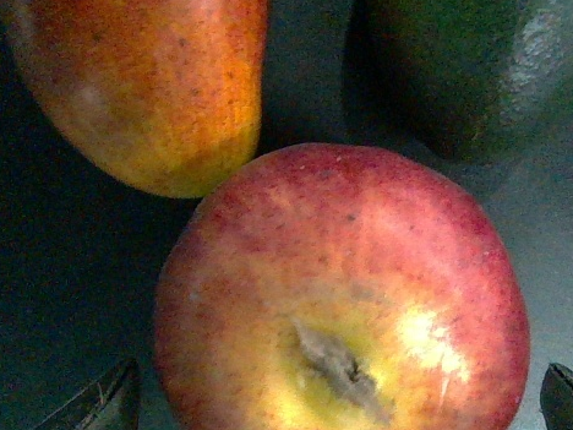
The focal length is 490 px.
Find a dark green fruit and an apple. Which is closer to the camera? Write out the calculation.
Dark green fruit: at (496, 49), depth: about 9.9 cm
Apple: at (344, 337), depth: about 7.4 cm
Comparison: 7.4 < 9.9
Answer: apple
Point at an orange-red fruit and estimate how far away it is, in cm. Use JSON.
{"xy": [147, 74], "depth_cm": 9.8}
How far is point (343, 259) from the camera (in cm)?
7.4
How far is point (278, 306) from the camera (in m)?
0.07
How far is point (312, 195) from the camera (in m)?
0.08
